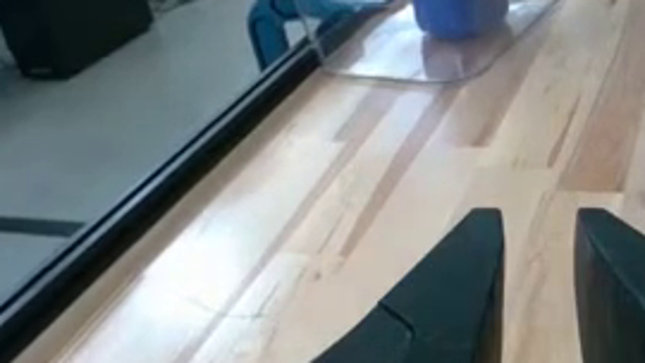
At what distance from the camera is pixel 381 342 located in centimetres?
6.9

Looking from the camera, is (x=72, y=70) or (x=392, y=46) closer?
(x=392, y=46)

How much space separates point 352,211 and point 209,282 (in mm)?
86

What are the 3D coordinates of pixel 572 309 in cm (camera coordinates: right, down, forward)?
(11.1, 5.7, 33.6)

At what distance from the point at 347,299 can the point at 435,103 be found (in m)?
0.201

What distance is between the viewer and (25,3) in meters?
3.415

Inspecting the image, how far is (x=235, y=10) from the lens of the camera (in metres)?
3.796

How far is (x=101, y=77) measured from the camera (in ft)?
11.268

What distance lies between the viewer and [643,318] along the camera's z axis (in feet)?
0.236

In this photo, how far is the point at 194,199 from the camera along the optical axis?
514 millimetres

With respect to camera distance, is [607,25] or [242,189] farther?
[607,25]

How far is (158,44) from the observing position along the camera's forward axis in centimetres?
363.8

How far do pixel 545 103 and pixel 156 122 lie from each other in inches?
97.76

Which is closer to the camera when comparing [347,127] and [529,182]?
[529,182]

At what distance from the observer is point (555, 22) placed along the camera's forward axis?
2.007 ft

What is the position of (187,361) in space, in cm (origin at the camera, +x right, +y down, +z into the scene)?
(-5.9, 8.2, 38.3)

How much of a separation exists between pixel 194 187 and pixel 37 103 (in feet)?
9.835

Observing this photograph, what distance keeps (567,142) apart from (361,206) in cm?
13.0

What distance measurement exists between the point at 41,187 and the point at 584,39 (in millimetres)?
2347

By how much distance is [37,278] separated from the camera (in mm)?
453

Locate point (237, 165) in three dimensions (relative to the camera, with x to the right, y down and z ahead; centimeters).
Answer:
(-5.3, -1.1, 53.8)

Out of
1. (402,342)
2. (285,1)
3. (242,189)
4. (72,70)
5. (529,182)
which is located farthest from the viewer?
(72,70)

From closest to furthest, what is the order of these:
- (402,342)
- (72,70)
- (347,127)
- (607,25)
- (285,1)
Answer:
1. (402,342)
2. (347,127)
3. (607,25)
4. (285,1)
5. (72,70)
